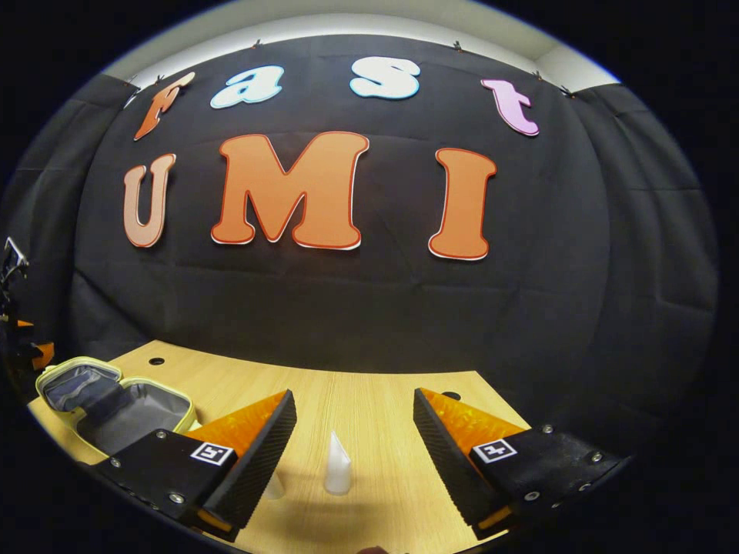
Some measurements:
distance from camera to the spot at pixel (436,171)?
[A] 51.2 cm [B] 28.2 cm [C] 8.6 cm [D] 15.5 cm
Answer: [A]
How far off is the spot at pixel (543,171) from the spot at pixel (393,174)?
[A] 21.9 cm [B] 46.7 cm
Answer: [B]
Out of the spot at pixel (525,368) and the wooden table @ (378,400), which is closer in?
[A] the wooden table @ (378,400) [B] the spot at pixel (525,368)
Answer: [A]
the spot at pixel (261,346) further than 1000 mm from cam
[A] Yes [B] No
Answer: [B]
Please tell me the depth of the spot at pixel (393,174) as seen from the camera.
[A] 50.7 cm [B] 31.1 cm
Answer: [A]
